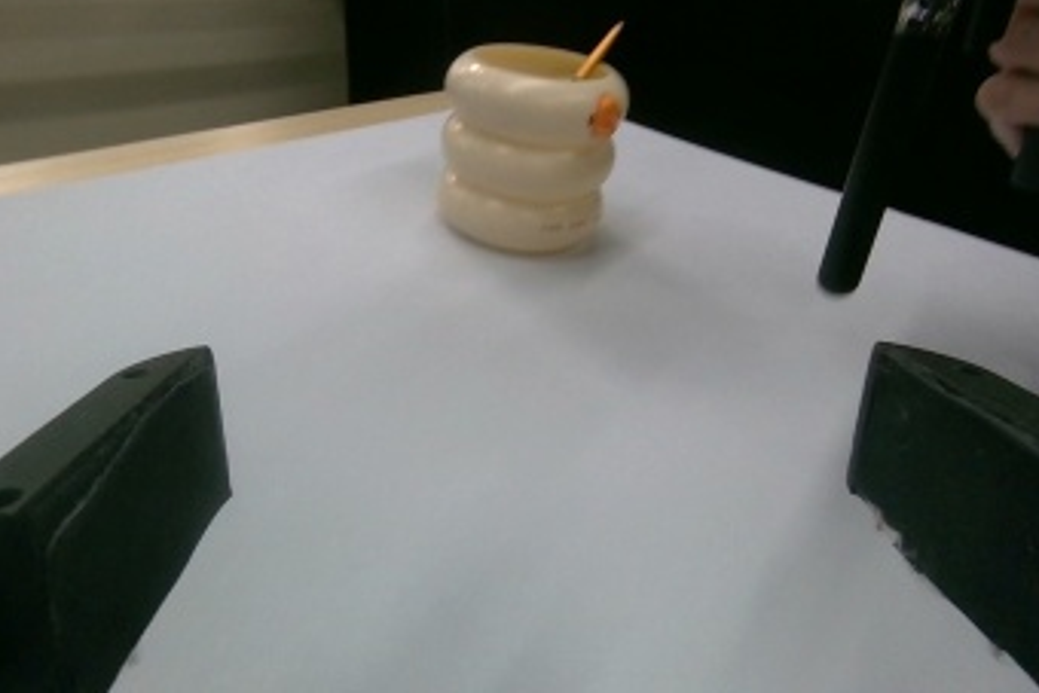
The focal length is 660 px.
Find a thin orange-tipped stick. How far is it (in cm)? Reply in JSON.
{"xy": [594, 59], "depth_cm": 37.7}
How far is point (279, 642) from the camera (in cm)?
18.3
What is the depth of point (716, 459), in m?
0.262
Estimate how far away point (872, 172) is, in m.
0.185
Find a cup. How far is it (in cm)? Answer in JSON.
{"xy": [536, 120], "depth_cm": 33.9}
